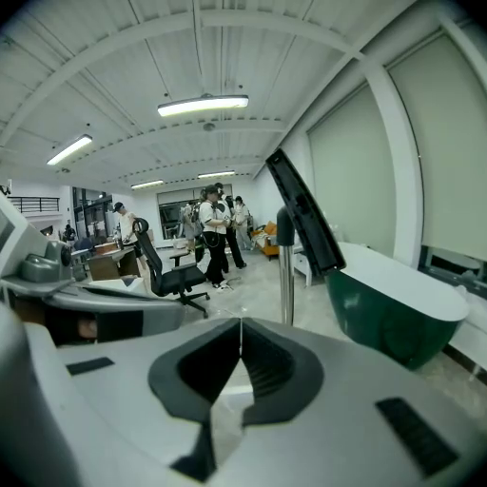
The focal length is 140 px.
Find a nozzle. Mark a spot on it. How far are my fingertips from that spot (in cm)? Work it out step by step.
Where the fingertips would meet: pixel (233, 312), depth ≈ 10.7 cm
Nozzle: pixel (305, 218), depth ≈ 21.8 cm
Ahead = object depth - fingertip depth = 21.8 - 10.7 = 11.1 cm
Right of the fingertips ≈ 10.8 cm
Down from the fingertips ≈ -9.6 cm
Total distance = sqrt(ahead^2 + right^2 + down^2) = sqrt(11.1^2 + 10.8^2 + (-9.6)^2) = 18.2 cm
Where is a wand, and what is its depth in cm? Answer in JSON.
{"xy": [284, 281], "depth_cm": 30.4}
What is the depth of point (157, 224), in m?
4.493
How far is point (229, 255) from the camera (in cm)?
372.8
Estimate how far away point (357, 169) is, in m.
1.408
